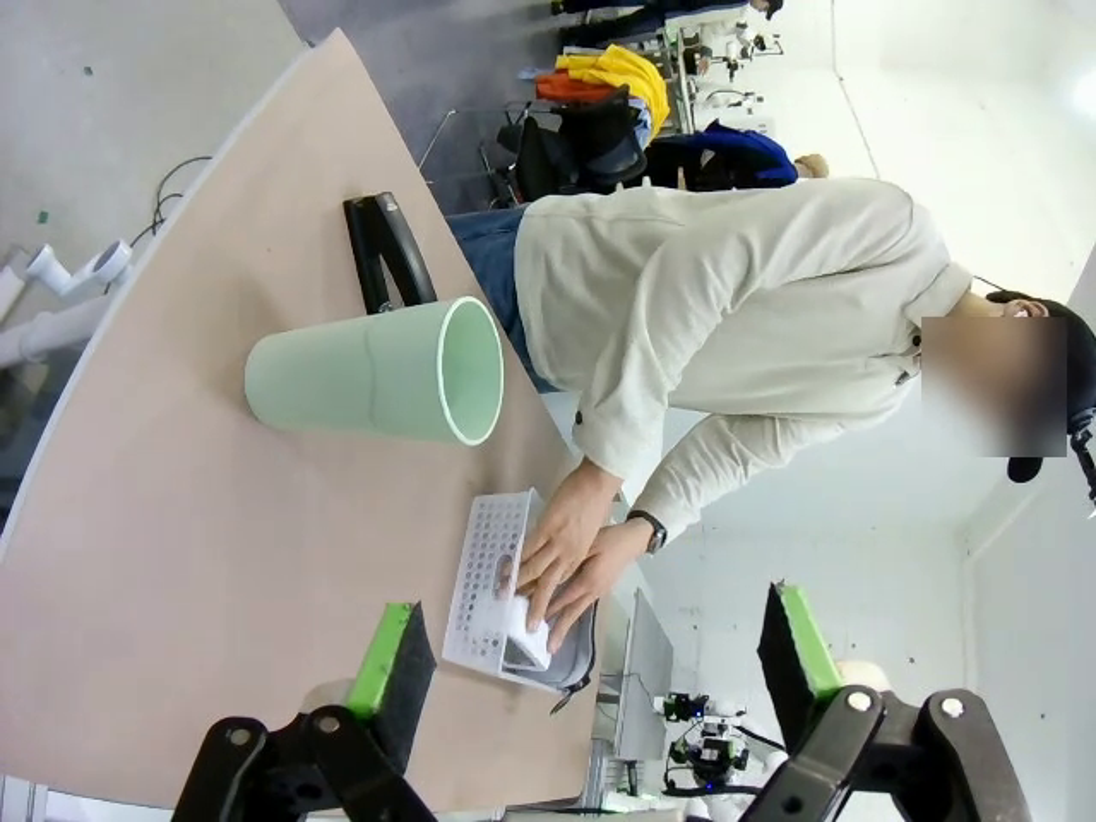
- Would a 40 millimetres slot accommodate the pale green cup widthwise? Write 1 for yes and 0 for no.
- 0
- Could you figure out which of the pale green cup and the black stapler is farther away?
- The black stapler.
